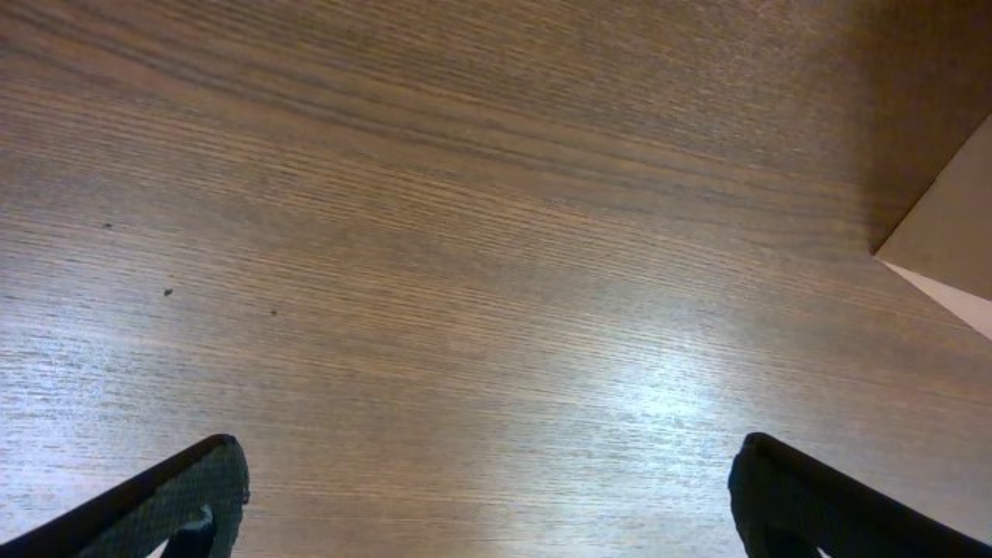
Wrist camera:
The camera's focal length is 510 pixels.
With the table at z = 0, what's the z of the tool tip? Around 132 mm.
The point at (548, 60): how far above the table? Around 0 mm.
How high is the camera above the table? Around 207 mm.
